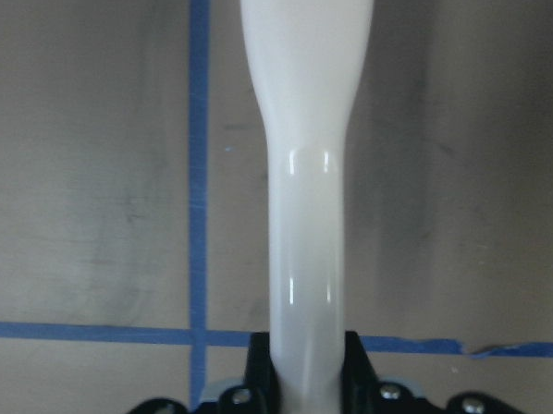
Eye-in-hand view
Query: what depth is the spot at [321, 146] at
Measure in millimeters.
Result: About 129 millimeters.
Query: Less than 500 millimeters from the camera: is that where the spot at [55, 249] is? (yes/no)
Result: Yes
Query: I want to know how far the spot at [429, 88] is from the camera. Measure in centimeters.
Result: It's roughly 21.9 centimeters from the lens.
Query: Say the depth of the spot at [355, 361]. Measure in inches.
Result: 5.3 inches from the camera.
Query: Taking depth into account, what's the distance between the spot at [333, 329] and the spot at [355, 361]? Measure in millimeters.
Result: Approximately 13 millimeters.
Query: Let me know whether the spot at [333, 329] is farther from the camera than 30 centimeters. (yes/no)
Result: No
